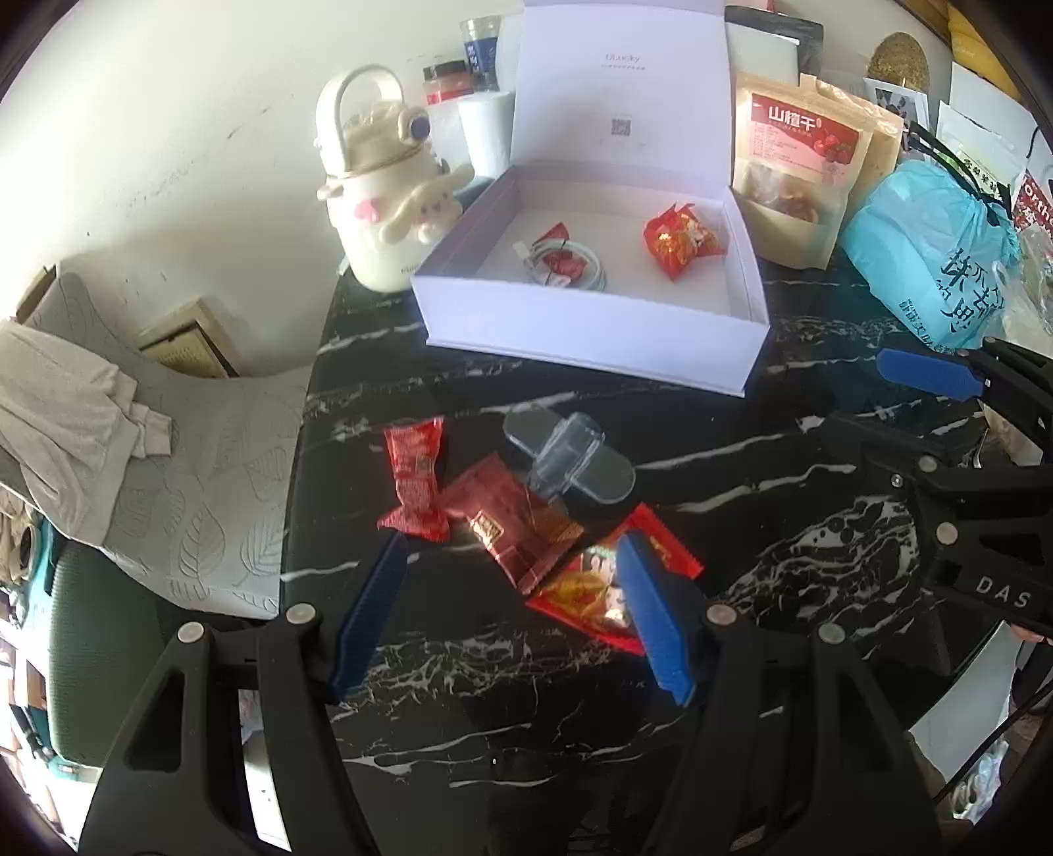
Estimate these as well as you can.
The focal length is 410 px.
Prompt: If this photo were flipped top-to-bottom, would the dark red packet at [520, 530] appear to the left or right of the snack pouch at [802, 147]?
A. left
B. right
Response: A. left

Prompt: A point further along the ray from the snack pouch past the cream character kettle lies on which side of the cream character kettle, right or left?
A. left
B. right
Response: A. left

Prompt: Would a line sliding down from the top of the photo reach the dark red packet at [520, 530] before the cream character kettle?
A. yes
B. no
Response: B. no

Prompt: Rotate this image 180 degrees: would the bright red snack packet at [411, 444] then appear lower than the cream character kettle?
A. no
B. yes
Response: A. no

